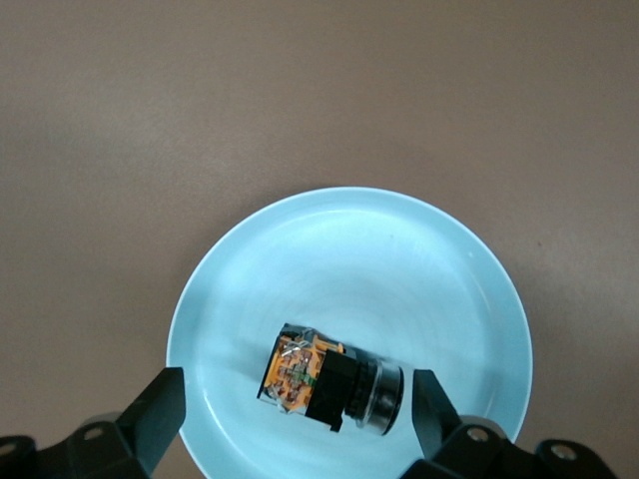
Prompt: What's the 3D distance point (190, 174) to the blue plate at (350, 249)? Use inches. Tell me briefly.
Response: Between point (190, 174) and the blue plate at (350, 249), the distance is 3.8in.

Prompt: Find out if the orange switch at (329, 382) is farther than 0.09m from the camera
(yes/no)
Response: yes

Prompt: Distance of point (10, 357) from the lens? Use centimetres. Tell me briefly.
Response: The distance from the camera to point (10, 357) is 21.4cm.

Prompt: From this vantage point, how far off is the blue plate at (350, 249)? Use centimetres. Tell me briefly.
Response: In this image, the depth of the blue plate at (350, 249) is roughly 20.6cm.

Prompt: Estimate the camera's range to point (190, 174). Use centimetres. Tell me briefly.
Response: Point (190, 174) lies at roughly 20.9cm from the camera.

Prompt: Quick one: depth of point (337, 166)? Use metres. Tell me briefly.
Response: Point (337, 166) sits 0.209m from the camera.

